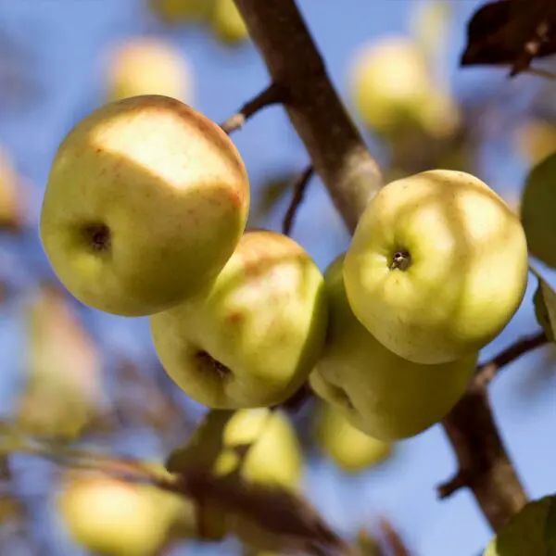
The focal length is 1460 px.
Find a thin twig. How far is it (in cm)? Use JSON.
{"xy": [508, 357], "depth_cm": 55.4}
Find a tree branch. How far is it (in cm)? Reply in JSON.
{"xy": [296, 200], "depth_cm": 56.3}
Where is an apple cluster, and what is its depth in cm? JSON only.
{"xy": [266, 284], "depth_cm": 50.1}
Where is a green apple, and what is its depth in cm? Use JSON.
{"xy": [143, 206], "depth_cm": 45.7}
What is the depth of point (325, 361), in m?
0.522
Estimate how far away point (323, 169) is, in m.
0.548
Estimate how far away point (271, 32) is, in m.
0.531
